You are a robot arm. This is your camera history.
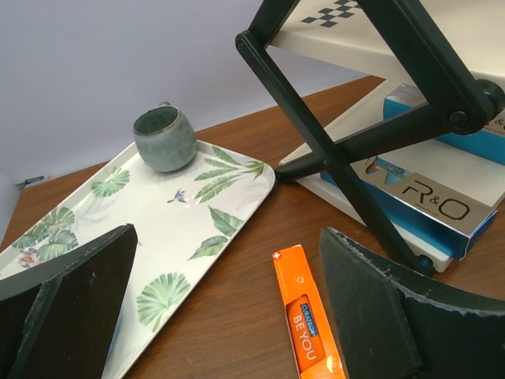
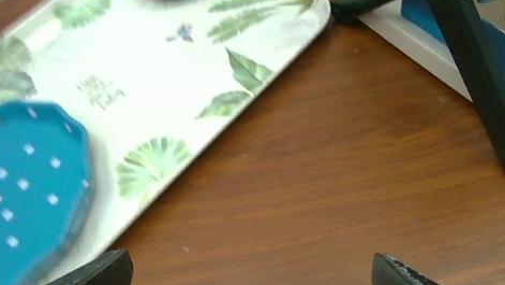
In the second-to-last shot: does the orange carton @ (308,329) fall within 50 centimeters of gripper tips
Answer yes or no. Yes
